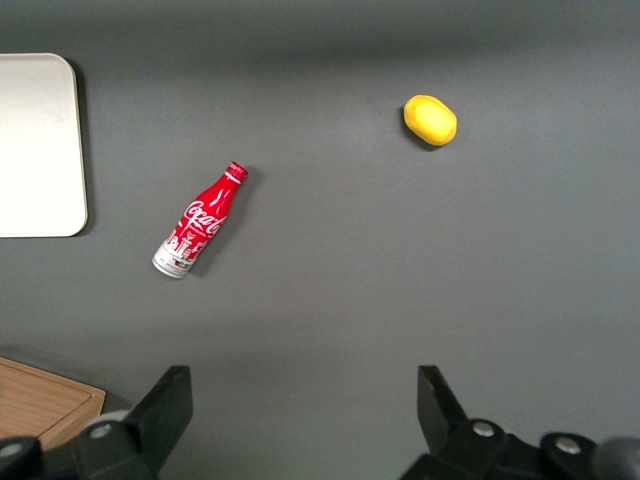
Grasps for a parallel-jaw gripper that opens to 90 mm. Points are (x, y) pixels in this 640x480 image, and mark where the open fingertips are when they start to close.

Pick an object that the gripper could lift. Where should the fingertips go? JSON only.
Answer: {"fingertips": [[186, 204], [224, 234]]}

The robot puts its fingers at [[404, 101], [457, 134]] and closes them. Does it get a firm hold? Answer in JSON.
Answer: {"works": true}

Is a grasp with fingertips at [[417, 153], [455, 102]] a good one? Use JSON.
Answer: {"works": true}

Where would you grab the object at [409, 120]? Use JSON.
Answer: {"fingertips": [[412, 142], [445, 101]]}

